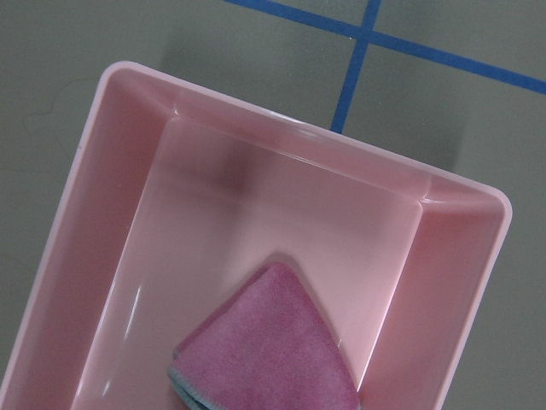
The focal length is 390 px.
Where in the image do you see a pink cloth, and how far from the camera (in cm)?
[264, 342], 29.4 cm

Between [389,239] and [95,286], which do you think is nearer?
[95,286]

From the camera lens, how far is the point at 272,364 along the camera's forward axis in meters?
0.300

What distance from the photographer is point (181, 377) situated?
26.8cm

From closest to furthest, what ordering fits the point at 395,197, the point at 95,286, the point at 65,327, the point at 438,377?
the point at 438,377 → the point at 65,327 → the point at 95,286 → the point at 395,197

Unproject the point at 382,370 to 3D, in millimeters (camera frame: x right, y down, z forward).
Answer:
(83, 127, 302)

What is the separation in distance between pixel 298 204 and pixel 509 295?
0.627 ft

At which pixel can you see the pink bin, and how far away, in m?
(298, 128), 0.223 m

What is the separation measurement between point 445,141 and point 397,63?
0.244 ft

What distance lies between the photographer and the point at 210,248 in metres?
0.322

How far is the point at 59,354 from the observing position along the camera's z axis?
0.275 meters

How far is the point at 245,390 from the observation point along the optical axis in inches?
11.50

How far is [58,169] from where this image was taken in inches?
12.81

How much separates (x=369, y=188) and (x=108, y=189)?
19.5 cm

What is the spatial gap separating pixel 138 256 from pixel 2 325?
0.432 feet

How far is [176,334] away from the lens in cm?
32.4

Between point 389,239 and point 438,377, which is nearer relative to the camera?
point 438,377

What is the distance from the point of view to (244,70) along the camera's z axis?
12.63 inches

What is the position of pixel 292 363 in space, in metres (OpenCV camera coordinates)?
(0.014, 0.124, 0.306)
